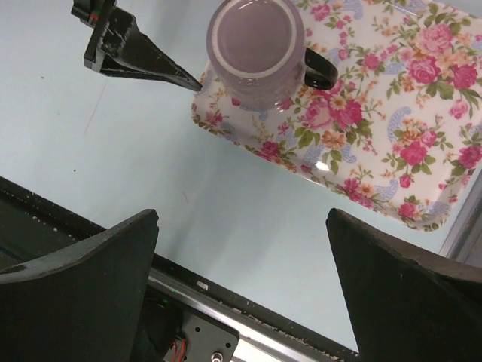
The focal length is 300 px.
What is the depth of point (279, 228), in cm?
33.3
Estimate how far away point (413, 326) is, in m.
0.075
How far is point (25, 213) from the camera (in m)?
0.370
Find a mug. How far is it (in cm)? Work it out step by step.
Position in the image: (260, 58)
Edge pixels: (222, 81), (303, 27)
Size in pixels = sqrt((303 - 222)^2 + (81 - 27)^2) = 97 px
Actual size ≈ 7.9 cm
Distance = focal length * actual size / size in pixels = 300 * 7.9 / 97 = 24.4 cm
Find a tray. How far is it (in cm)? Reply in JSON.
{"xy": [390, 139], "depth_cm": 31.1}
